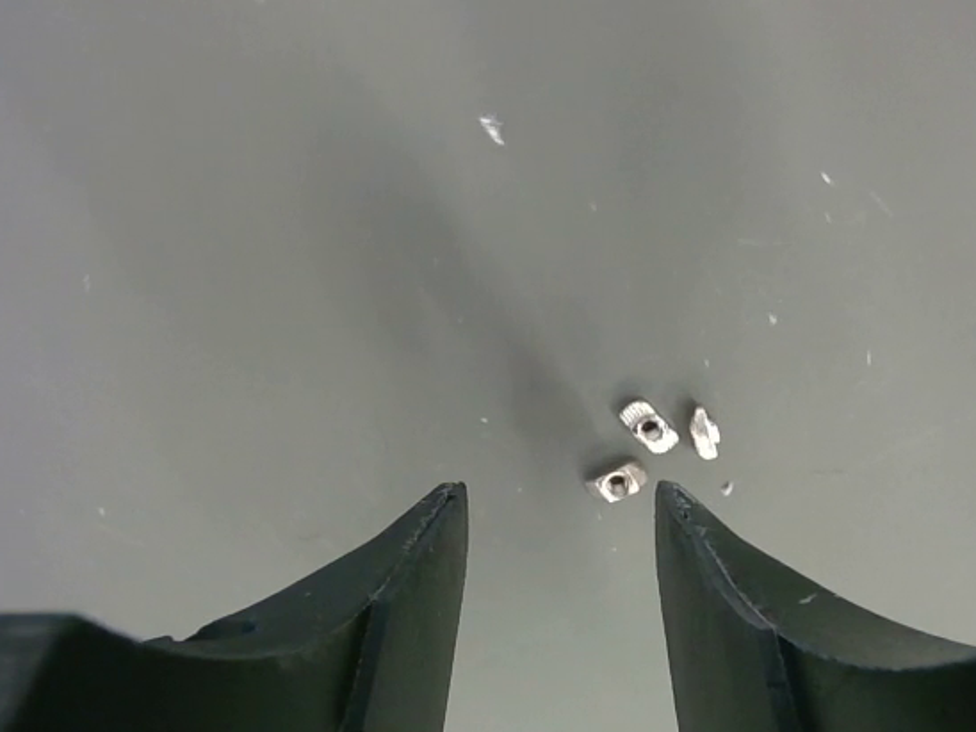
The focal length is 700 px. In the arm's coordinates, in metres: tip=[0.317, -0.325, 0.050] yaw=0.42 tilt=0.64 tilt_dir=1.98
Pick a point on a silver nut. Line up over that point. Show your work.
Silver nut: pixel (642, 419)
Spot straight below the gripper: (559, 457)
Gap right in the picture ≈ 0.021 m
Gap up in the picture ≈ 0.010 m
Picture right, in the arm's axes = (cos(yaw), sin(yaw)) = (cos(0.42), sin(0.42)) = (0.913, 0.408)
Picture up, in the arm's axes = (-sin(yaw), cos(yaw)) = (-0.408, 0.913)
Move = gap right · picture right + gap up · picture up = 0.021 · (0.913, 0.408) + 0.010 · (-0.408, 0.913) = (0.015, 0.018) m
Target = tip + move = (0.317, -0.325) + (0.015, 0.018) = (0.332, -0.307) m
Length of the move = √(0.015² + 0.018²) = 0.023 m
Lined up before moving (within 0.02 m)? 0.023 ≥ 0.02, so no
